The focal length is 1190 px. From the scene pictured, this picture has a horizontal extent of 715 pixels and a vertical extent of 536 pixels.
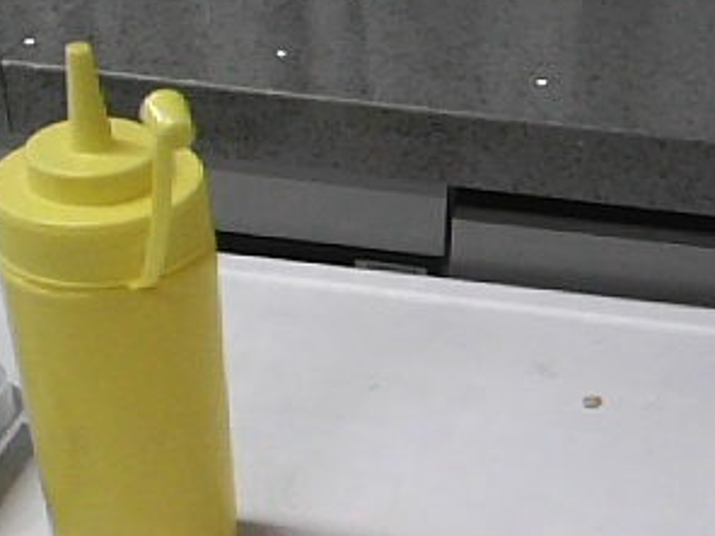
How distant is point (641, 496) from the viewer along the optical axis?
1.552 feet

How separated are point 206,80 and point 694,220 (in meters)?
0.253

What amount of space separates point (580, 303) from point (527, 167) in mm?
78

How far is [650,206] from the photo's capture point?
566 mm

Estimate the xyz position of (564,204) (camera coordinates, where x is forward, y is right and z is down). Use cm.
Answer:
(60.7, 10.6, -3.3)

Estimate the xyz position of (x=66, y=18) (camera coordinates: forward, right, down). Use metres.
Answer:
(0.663, -0.154, -0.133)

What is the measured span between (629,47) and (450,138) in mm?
140

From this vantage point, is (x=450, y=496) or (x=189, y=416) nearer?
(x=189, y=416)

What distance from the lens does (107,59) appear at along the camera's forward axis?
0.614 meters

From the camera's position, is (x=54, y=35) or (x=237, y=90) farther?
(x=54, y=35)

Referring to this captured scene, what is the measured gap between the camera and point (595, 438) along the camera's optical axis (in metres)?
0.505

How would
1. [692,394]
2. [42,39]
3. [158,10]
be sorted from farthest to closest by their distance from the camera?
[158,10] > [42,39] > [692,394]

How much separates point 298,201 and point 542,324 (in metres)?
0.145

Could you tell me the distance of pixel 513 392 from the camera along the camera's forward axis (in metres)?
0.534

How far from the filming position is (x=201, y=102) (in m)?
0.595

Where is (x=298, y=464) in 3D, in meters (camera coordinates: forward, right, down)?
(0.491, -0.024, 0.081)

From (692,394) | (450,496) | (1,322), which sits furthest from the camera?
(1,322)

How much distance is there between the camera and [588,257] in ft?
1.987

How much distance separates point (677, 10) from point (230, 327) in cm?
33.1

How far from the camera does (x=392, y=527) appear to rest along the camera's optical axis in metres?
0.458

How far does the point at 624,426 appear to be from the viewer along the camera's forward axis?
0.513 metres

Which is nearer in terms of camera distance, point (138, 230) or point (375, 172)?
point (138, 230)

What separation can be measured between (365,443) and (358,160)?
15.3 cm
